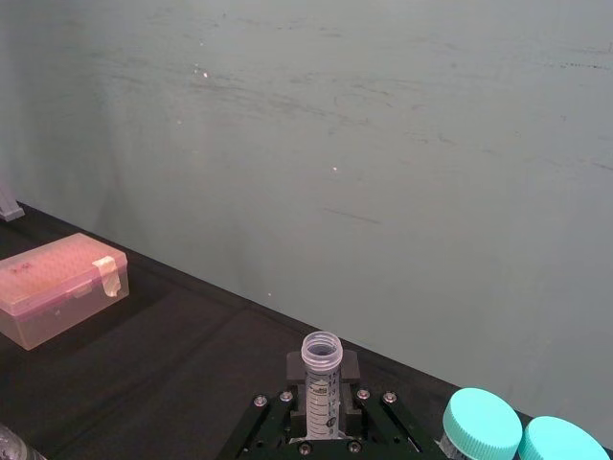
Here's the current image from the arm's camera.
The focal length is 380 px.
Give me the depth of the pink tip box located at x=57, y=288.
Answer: around 35.4 cm
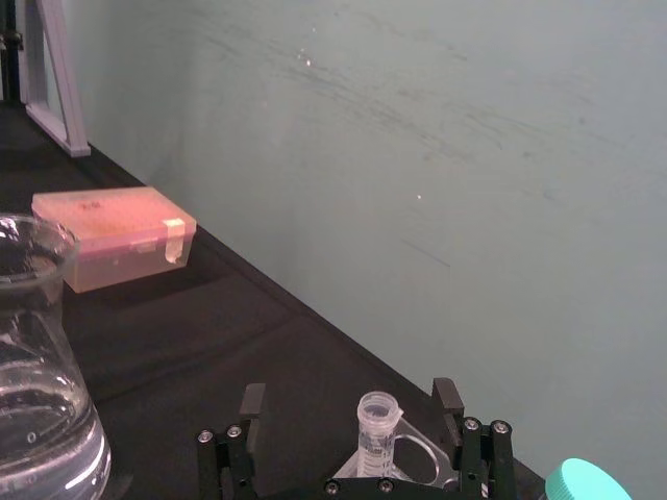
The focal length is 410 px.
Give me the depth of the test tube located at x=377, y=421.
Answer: around 17.4 cm
